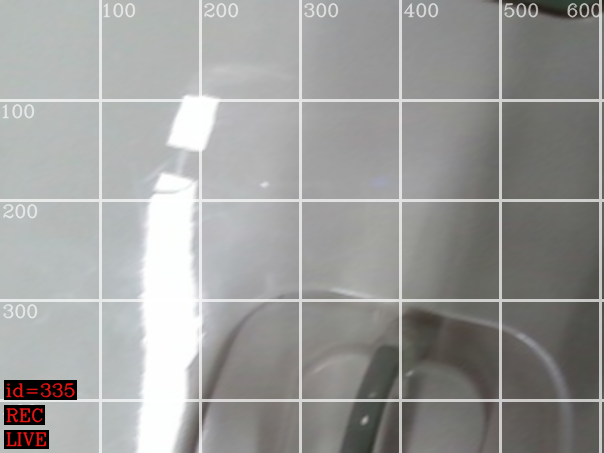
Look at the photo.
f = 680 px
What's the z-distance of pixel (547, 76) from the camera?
18.0 centimetres
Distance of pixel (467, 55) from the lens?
18.3 centimetres
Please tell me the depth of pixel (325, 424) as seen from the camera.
19.0 centimetres
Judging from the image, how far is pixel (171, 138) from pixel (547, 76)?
10.4 centimetres
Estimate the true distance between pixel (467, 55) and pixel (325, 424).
10.9 centimetres
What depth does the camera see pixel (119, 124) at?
19.7 centimetres
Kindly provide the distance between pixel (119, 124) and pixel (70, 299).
5.1 centimetres
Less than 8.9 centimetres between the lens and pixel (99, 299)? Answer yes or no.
no
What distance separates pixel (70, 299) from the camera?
20.2 centimetres
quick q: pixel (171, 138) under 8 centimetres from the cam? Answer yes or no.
no
